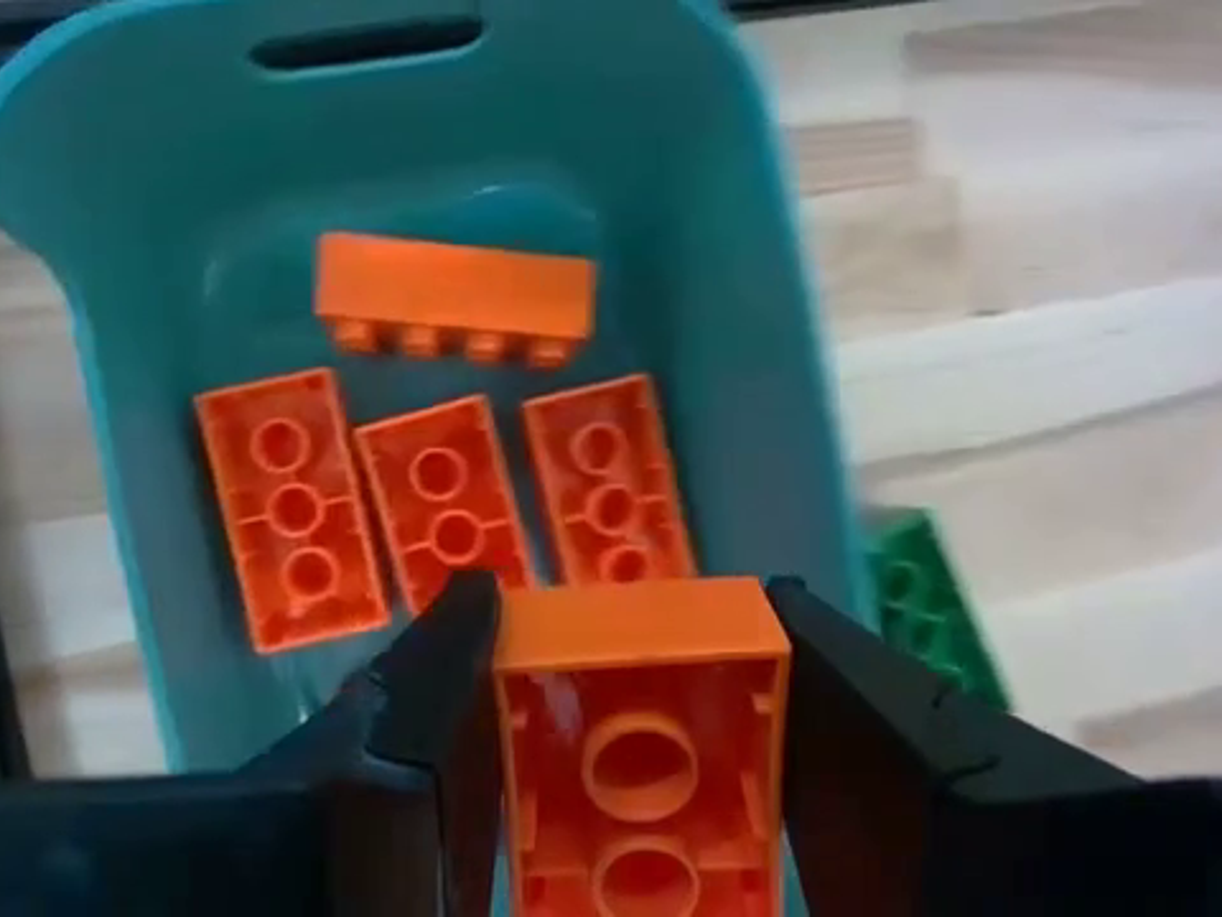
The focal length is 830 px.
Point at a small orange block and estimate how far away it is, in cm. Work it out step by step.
Pixel: (596, 441)
Endpoints: (544, 501), (673, 472)
Span in the image = sqrt((673 - 544)^2 + (501 - 472)^2) = 132 px
Actual span ≈ 3.4 cm
Depth = focal length * actual span / span in the image = 830 * 3.4 / 132 = 21.4 cm
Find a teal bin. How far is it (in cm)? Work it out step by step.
Pixel: (202, 128)
Endpoints: (93, 402), (798, 241)
Span in the image = sqrt((798 - 93)^2 + (402 - 241)^2) = 723 px
Actual span ≈ 14.4 cm
Depth = focal length * actual span / span in the image = 830 * 14.4 / 723 = 16.5 cm
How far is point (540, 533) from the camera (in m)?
0.22
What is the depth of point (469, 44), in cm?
17.1
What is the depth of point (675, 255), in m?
0.20
